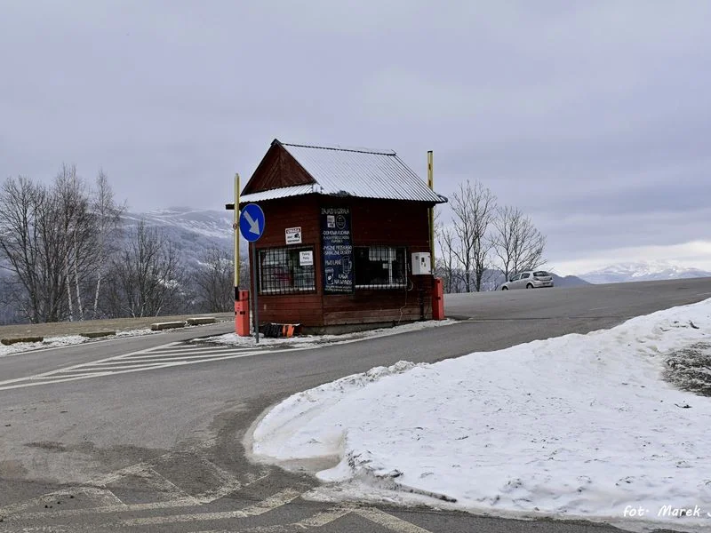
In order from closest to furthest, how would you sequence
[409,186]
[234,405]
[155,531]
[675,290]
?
[155,531] < [234,405] < [409,186] < [675,290]

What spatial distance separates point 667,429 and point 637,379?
290 cm

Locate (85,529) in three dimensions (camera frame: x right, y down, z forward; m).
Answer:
(-1.81, 1.76, 4.40)

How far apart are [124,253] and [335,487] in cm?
7545

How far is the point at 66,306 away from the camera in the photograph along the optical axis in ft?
189

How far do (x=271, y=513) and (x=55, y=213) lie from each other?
55.2 metres

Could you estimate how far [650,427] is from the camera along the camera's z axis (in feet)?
21.4

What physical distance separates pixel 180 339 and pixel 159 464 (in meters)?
13.3

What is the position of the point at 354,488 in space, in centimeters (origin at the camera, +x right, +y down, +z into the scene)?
(-1, 178, 523)

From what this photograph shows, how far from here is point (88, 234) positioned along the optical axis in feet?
169

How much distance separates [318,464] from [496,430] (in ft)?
5.81

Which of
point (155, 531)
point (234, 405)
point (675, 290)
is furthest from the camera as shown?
point (675, 290)

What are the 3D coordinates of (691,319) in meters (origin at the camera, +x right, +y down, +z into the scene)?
(6.45, 1.02, 12.44)

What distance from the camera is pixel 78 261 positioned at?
170 feet

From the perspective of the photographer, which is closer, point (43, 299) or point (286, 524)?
point (286, 524)

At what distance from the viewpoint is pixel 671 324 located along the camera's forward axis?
12084mm

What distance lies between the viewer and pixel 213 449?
674cm

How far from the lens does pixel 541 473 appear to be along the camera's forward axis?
5.00 metres

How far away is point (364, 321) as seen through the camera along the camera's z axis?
1790 centimetres

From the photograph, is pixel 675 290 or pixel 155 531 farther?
pixel 675 290

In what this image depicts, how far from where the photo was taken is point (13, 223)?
182 feet

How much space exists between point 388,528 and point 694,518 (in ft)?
6.54

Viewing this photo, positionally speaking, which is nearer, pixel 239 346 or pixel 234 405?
pixel 234 405
